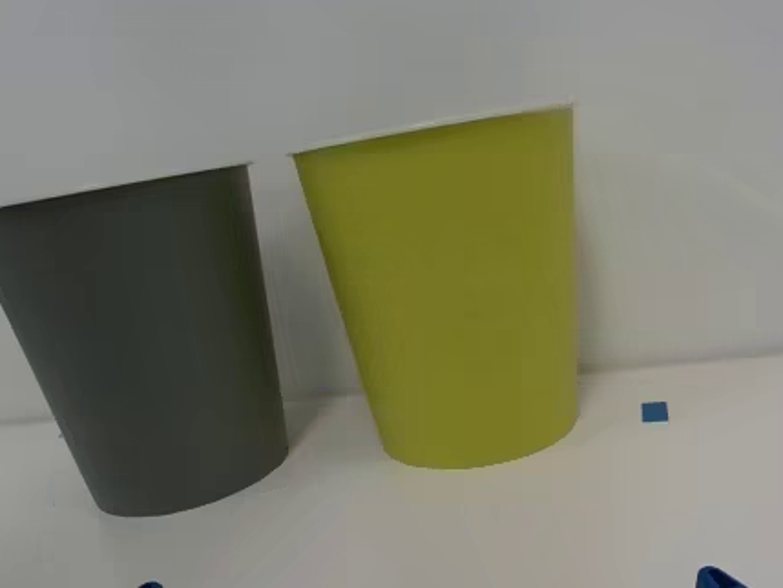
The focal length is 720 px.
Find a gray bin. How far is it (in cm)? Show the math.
Pixel: (152, 340)
Opposite edges: (115, 188), (169, 513)
Apparent size = √((169 − 115)² + (513 − 188)²) = 329 px
Actual size ≈ 22.9 cm
Distance = focal length × actual size ÷ apparent size = 720 × 22.9 ÷ 329 = 50.1 cm
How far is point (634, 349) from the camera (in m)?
0.647
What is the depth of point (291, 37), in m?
0.592
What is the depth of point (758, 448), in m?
0.463
